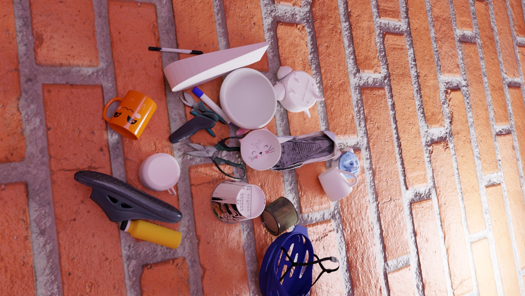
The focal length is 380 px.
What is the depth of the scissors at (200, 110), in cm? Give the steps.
Edges: (180, 99), (215, 135)
Real span across the line of sight ≈ 13.9 cm
Span in the image = √((215 - 180)² + (135 - 99)²) = 50 px
Depth = focal length × real span / span in the image = 380 × 13.9 / 50 = 105.6 cm
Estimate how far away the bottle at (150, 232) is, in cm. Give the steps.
Edges: (120, 223), (180, 240)
Real span across the line of sight ≈ 15.5 cm
Span in the image = √((180 - 120)² + (240 - 223)²) = 62 px
Depth = focal length × real span / span in the image = 380 × 15.5 / 62 = 95.0 cm
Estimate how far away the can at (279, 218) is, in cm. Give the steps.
Edges: (263, 225), (293, 205)
Real span across the line of sight ≈ 10.3 cm
Span in the image = √((293 - 263)² + (225 - 205)²) = 36 px
Depth = focal length × real span / span in the image = 380 × 10.3 / 36 = 108.7 cm
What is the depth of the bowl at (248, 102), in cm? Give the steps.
Edges: (247, 67), (247, 129)
Real span across the line of sight ≈ 17.8 cm
Span in the image = 129 - 67 = 62 px
Depth = focal length × real span / span in the image = 380 × 17.8 / 62 = 109.1 cm
